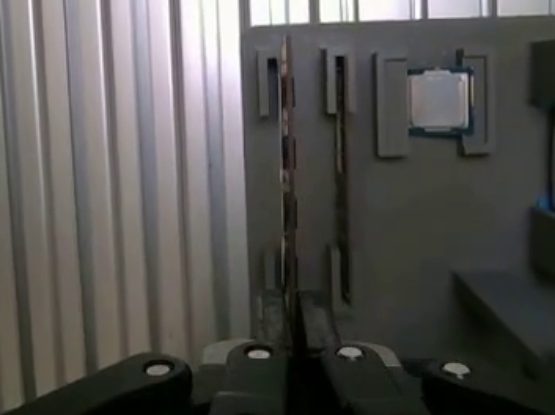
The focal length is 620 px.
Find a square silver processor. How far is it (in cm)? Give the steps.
Position in the image: (437, 91)
Opposite edges: (407, 100), (470, 100)
Size in the image = 470 - 407 = 63 px
Physical size: about 3.4 cm
Depth = focal length * physical size / size in the image = 620 * 3.4 / 63 = 33.5 cm
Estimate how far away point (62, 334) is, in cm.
37.3
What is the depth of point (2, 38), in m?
0.36
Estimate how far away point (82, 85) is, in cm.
36.1
